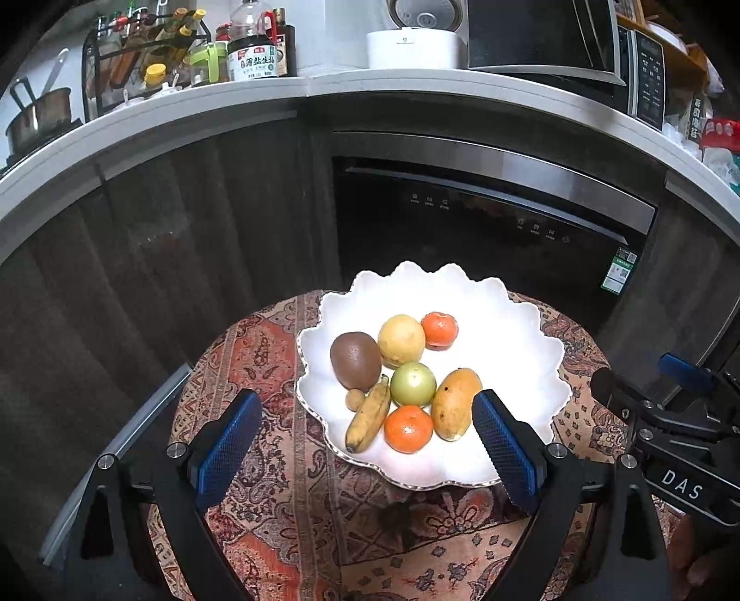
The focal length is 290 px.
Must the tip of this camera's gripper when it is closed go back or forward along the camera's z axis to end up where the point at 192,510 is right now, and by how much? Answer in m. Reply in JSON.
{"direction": "back", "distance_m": 0.083}

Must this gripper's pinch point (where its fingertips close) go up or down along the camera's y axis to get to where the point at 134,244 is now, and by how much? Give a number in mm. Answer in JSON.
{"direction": "up", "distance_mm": 123}

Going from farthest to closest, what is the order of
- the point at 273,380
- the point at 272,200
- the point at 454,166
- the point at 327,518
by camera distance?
the point at 272,200, the point at 454,166, the point at 273,380, the point at 327,518

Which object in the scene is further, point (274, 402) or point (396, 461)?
point (274, 402)

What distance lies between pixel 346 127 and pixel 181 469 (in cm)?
54.2

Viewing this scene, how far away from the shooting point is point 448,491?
0.736 feet

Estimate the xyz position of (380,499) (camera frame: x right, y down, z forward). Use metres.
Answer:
(0.013, 0.171, 0.223)

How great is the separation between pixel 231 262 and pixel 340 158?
0.921ft

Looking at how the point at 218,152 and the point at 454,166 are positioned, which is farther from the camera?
the point at 454,166

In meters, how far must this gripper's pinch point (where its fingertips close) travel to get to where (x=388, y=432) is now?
0.134

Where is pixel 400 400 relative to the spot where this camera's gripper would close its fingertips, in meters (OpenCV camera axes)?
(0.034, 0.050, 0.141)

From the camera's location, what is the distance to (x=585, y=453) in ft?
0.733

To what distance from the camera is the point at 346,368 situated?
0.281 metres

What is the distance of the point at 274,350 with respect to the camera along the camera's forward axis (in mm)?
361

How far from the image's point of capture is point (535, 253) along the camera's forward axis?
1.366 ft

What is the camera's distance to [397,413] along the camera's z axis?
0.816 ft

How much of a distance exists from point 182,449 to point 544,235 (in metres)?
0.505

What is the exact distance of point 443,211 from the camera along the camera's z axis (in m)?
0.460

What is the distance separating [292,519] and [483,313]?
32.6 centimetres

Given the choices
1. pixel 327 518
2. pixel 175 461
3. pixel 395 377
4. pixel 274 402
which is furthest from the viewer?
pixel 274 402

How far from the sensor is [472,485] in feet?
0.569

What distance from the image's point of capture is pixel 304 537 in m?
0.192

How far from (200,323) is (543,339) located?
0.495 m

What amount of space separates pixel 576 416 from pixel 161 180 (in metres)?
0.600

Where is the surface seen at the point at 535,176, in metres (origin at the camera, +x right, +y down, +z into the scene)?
(0.257, -0.209, 0.339)

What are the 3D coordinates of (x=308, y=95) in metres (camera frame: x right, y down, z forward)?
(-0.104, -0.396, 0.393)

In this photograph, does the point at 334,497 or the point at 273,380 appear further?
the point at 273,380
